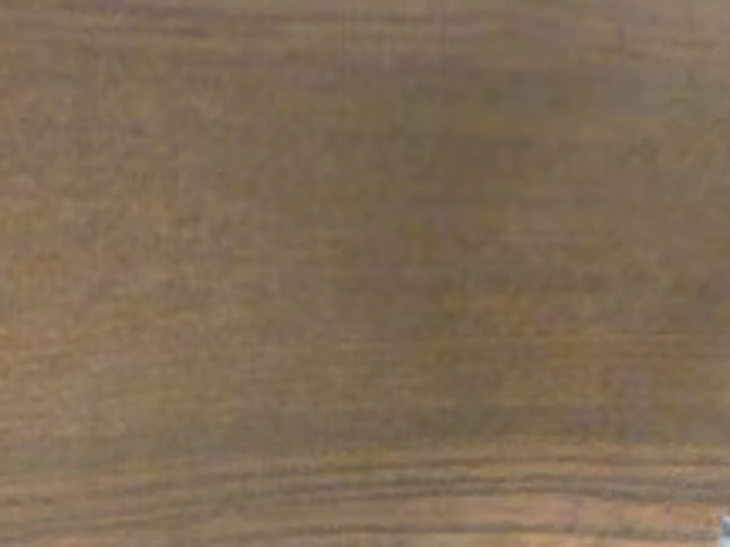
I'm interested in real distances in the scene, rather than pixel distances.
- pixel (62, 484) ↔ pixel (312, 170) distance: 4.8 in
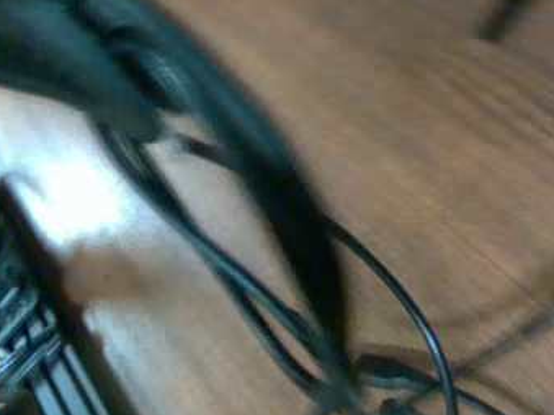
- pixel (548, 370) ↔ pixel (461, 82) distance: 7.4 in
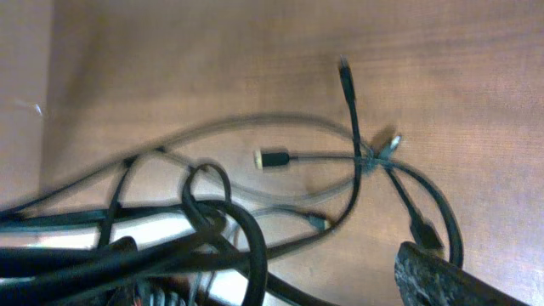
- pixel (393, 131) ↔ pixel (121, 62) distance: 22.5 in
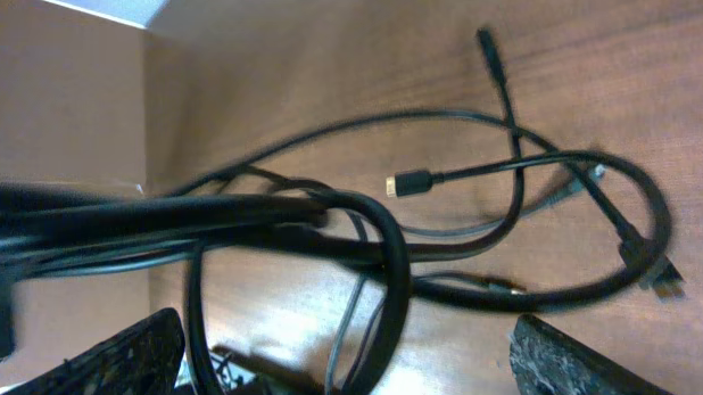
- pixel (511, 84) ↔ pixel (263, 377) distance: 19.3 in
